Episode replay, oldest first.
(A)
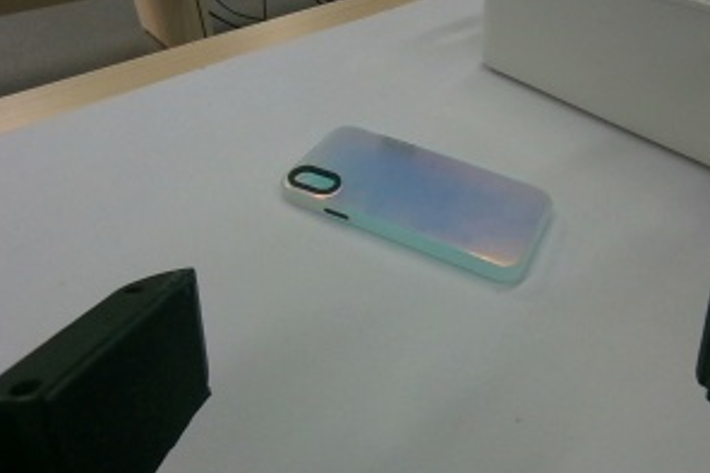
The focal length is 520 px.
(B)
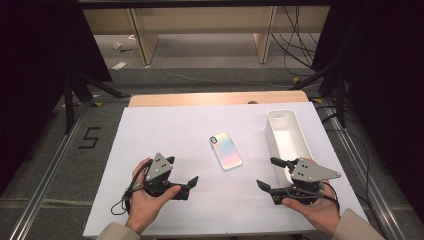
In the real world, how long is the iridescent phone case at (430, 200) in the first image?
5.9 in.
